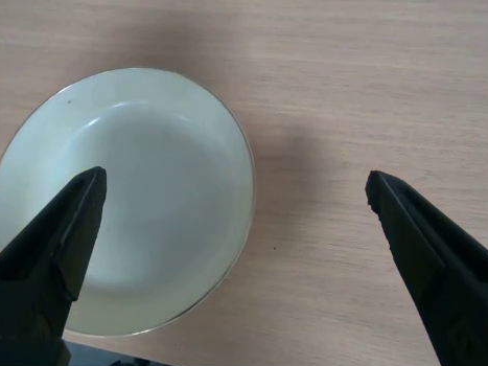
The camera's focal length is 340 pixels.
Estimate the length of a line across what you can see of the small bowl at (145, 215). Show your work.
Real size: about 13.5 cm
Opposite edges: (39, 106), (214, 286)
Apparent size = sqrt((214 - 39)^2 + (286 - 106)^2) = 251 px
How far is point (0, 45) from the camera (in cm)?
25.5
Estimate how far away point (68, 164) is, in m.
0.202
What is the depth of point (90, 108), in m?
0.202
